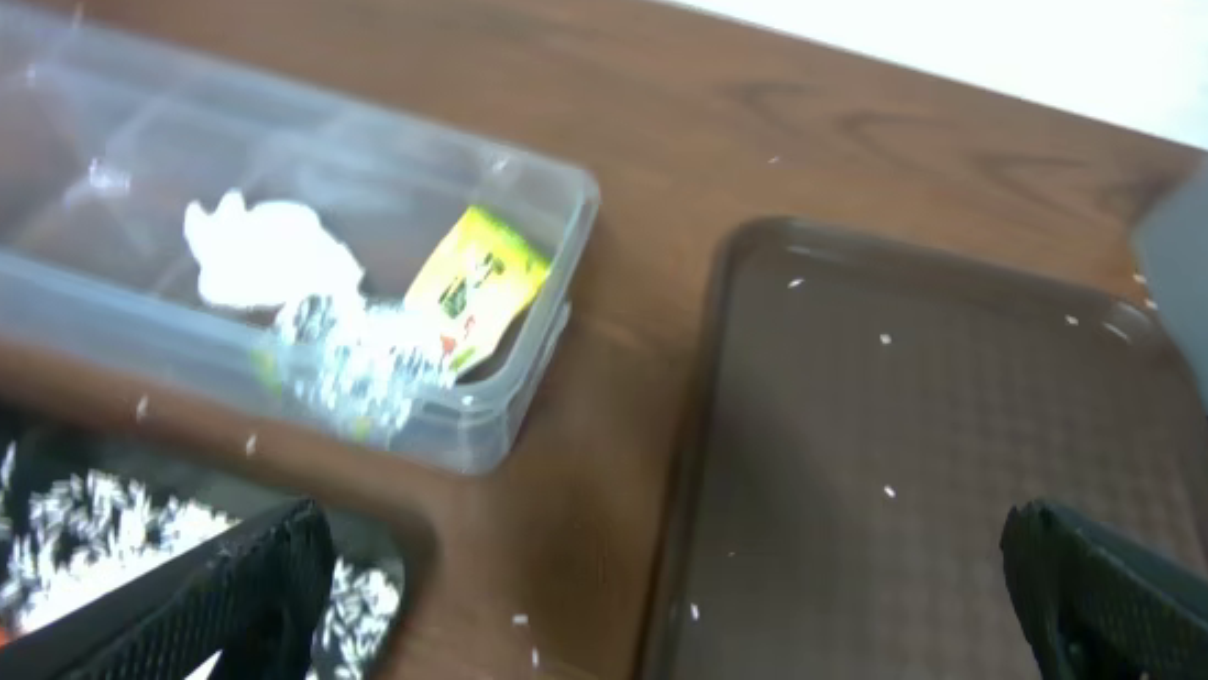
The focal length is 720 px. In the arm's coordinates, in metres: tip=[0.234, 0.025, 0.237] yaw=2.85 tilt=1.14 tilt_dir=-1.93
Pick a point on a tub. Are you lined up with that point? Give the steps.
Tub: at (97, 295)
Where the gripper would land if it went straight down: below the image
Gap right in the image ≈ -0.202 m
Gap up in the image ≈ 0.133 m
Image right, in the arm's axes = (cos(yaw), sin(yaw)) = (cos(2.85), sin(2.85)) = (-0.958, 0.287)
Image up, in the arm's axes = (-sin(yaw), cos(yaw)) = (-0.287, -0.958)
Move = gap right × image right + gap up × image up = -0.202 × (-0.958, 0.287) + 0.133 × (-0.287, -0.958) = (0.155, -0.185) m
Goal = tip + move = (0.234, 0.025) + (0.155, -0.185) = (0.389, -0.160) m
Distance to move = √(0.155² + (-0.185)²) = 0.241 m
Lined up (within 0.02 m)? 0.241 ≥ 0.02, so no
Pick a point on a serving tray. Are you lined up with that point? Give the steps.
Serving tray: at (958, 439)
Where the gripper would land if it went straight down: below the image
Gap right in the image ≈ 0.196 m
Gap up in the image ≈ 0.148 m
Image right, in the arm's axes = (cos(yaw), sin(yaw)) = (cos(2.85), sin(2.85)) = (-0.958, 0.287)
Image up, in the arm's axes = (-sin(yaw), cos(yaw)) = (-0.287, -0.958)
Move = gap right × image right + gap up × image up = 0.196 × (-0.958, 0.287) + 0.148 × (-0.287, -0.958) = (-0.230, -0.086) m
Goal = tip + move = (0.234, 0.025) + (-0.230, -0.086) = (0.004, -0.061) m
Distance to move = √((-0.230)² + (-0.086)²) = 0.246 m
Lined up (within 0.02 m)? 0.246 ≥ 0.02, so no
